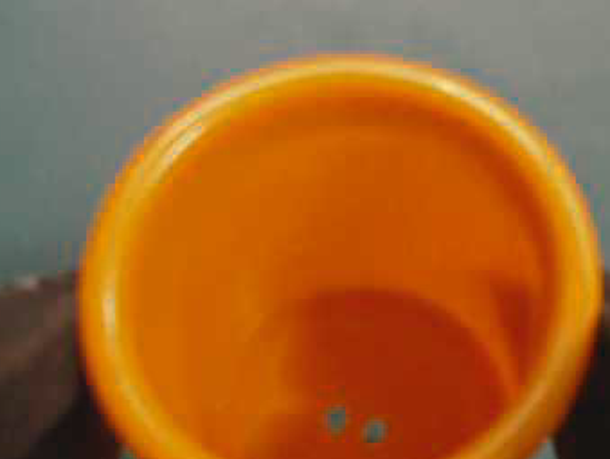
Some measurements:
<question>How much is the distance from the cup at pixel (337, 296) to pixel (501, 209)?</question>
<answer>Around 3.2 cm, point to point.</answer>
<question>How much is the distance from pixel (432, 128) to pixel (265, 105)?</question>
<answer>Around 2.1 cm, point to point.</answer>
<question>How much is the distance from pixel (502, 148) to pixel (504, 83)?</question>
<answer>Around 9.7 cm, point to point.</answer>
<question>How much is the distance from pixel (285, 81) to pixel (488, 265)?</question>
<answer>Around 3.7 cm, point to point.</answer>
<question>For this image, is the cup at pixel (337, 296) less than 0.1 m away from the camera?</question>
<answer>no</answer>
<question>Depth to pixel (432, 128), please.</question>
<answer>Roughly 14.1 cm.</answer>
